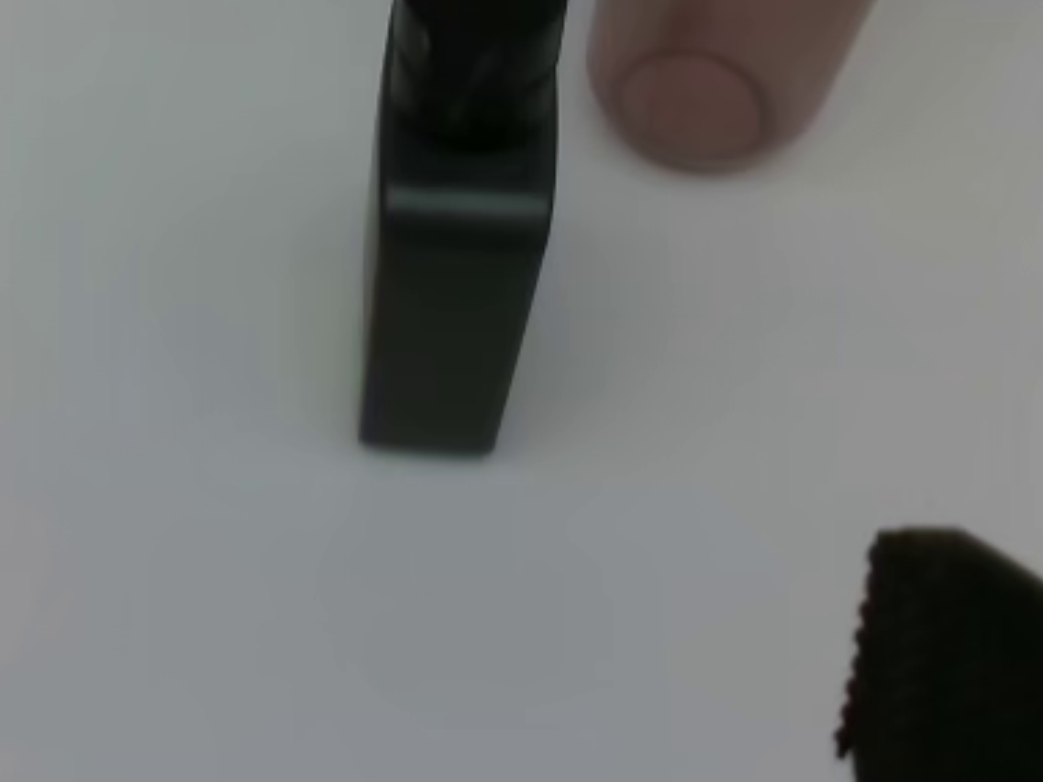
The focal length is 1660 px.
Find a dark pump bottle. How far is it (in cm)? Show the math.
Pixel: (466, 106)
Opposite edges: (375, 179), (553, 194)
Span in the image = sqrt((553 - 375)^2 + (194 - 179)^2) = 179 px
Actual span ≈ 3.4 cm
Distance from the camera = focal length * actual span / span in the image = 1660 * 3.4 / 179 = 31.5 cm
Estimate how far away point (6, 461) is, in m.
0.383
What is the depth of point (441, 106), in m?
0.309
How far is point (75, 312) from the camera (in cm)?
40.7
